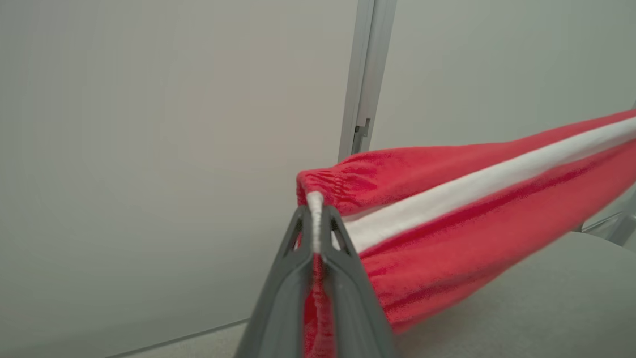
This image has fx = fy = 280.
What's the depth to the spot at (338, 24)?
35.9cm
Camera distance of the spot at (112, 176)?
34.0cm
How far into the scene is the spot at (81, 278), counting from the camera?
38.2cm
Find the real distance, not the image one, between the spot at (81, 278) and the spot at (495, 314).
53.6cm
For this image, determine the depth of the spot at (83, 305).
40.0cm
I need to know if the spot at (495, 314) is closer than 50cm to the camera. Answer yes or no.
yes
